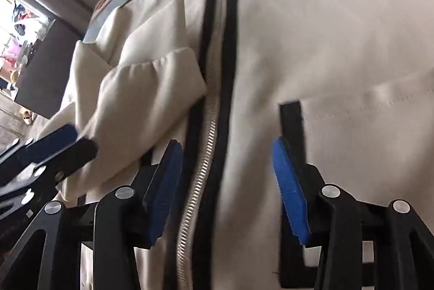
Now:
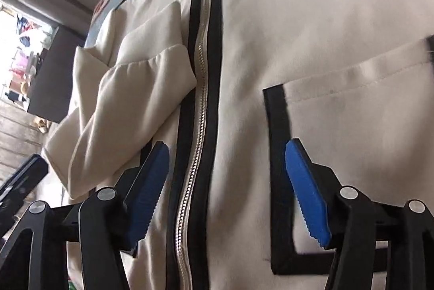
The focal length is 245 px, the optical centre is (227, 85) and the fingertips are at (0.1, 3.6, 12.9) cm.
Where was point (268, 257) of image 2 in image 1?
[276, 270]
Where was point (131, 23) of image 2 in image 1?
[137, 23]
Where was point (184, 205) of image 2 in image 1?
[188, 214]
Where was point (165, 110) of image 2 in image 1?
[172, 115]
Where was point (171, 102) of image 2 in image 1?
[179, 107]
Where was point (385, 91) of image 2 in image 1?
[397, 115]
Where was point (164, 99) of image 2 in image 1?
[170, 103]
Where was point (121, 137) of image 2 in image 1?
[124, 140]
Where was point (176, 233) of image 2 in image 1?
[178, 243]
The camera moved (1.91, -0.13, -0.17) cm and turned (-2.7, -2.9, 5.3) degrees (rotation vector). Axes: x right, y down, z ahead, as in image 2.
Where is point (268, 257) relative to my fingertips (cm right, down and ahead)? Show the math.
Match in image 1: (276, 270)
Lens distortion: too large to triangulate
Estimated depth ≈ 11.0 cm
Right of the camera ≈ 2.2 cm
Down from the camera ≈ 9.5 cm
Offset = (right, down, depth) - fingertips = (2.2, 9.5, 11.0) - (0.1, 3.6, 12.9) = (2.1, 5.9, -1.9) cm
Between the fingers? no
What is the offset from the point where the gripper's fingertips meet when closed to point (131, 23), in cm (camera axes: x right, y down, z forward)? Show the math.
Match in image 1: (137, 23)
Lens distortion: too large to triangulate
Estimated depth ≈ 31.4 cm
Right of the camera ≈ -13.4 cm
Down from the camera ≈ -8.6 cm
Offset = (right, down, depth) - fingertips = (-13.4, -8.6, 31.4) - (0.1, 3.6, 12.9) = (-13.5, -12.2, 18.5) cm
Between the fingers? no
